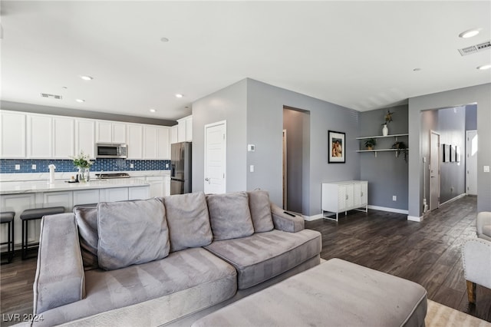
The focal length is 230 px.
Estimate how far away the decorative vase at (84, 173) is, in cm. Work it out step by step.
Endpoints: (84, 167), (84, 181)
Real size ≈ 27.4 cm
Size in the image = 181 - 167 = 14 px
Depth = focal length · real size / size in the image = 230 · 27.4 / 14 = 450.1 cm
